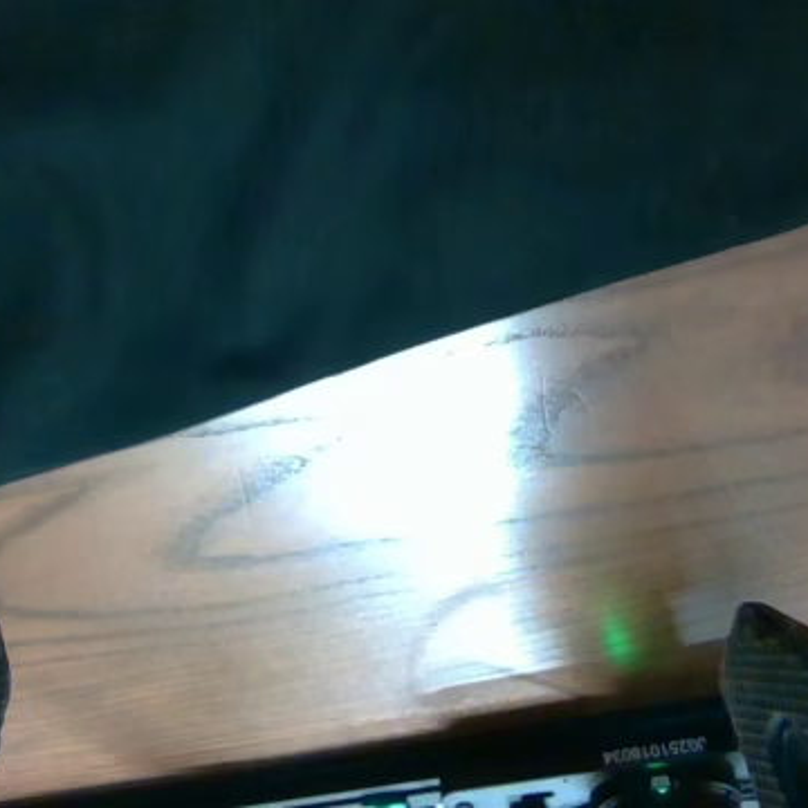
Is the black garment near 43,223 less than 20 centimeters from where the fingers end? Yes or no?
yes
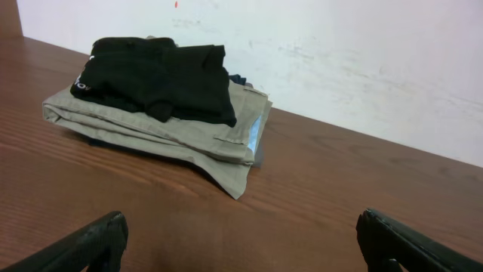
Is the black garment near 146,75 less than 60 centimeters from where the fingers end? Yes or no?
yes
